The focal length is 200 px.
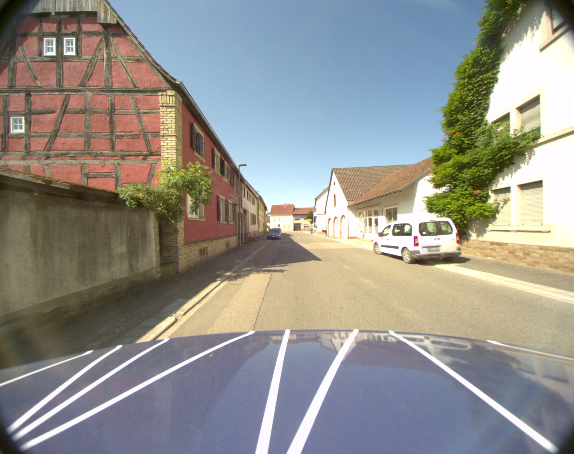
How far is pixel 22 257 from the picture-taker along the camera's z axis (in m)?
2.85

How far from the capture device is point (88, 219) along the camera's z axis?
3.83 meters

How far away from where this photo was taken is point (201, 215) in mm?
9137

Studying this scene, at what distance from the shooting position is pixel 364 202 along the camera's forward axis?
1923 cm

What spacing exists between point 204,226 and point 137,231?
13.7 feet

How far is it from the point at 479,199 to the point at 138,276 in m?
12.3

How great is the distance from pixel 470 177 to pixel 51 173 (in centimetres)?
1527

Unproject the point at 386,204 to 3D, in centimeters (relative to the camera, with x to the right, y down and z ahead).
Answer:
(848, -216, 1727)

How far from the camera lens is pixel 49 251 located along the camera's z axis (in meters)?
3.19

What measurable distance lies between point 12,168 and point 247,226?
16388mm

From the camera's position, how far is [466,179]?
8357mm

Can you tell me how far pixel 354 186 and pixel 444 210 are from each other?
1720 cm

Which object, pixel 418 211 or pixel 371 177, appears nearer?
pixel 418 211

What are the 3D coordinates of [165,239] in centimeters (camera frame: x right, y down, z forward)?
(-383, 32, 631)

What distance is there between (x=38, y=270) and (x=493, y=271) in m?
11.2

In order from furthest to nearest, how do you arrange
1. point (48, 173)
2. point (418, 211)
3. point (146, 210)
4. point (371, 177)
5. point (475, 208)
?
point (371, 177)
point (418, 211)
point (475, 208)
point (48, 173)
point (146, 210)

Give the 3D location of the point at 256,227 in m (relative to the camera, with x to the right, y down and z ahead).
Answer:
(-4.79, -0.32, 30.83)

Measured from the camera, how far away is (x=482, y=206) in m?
8.14

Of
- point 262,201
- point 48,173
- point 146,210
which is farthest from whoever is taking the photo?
point 262,201

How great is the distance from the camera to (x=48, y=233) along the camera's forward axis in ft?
10.4

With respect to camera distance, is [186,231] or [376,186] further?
[376,186]

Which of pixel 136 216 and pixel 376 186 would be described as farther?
pixel 376 186

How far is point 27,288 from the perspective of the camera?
9.53ft
